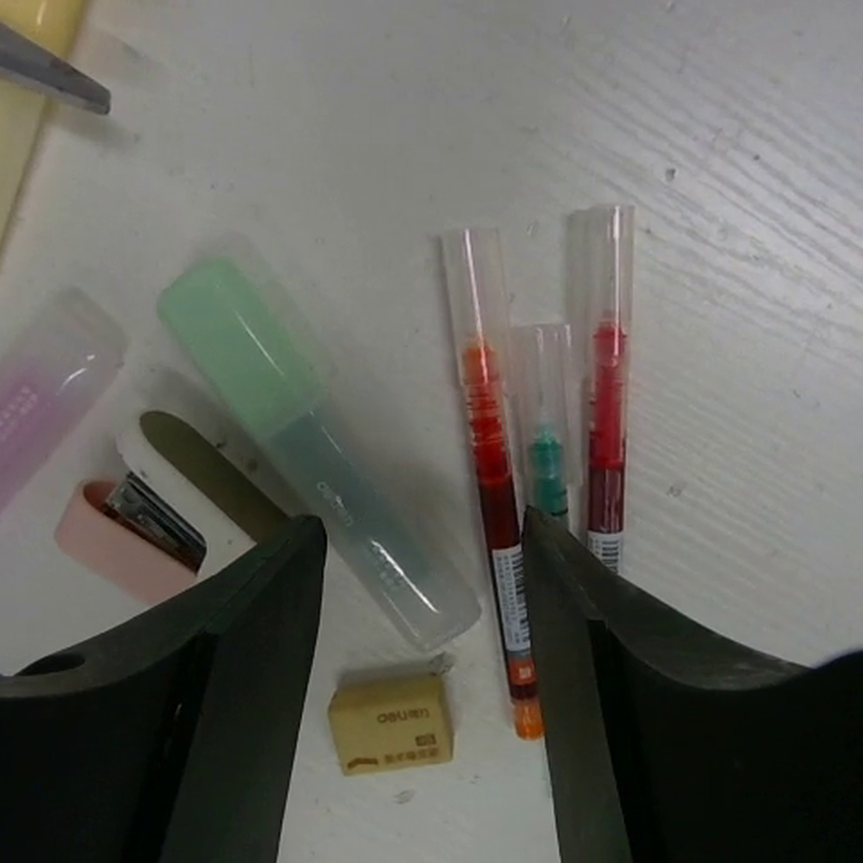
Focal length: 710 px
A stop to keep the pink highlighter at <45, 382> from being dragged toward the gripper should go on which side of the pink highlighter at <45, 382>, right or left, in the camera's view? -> right
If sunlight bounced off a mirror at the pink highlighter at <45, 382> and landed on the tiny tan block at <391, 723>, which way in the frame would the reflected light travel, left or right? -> right
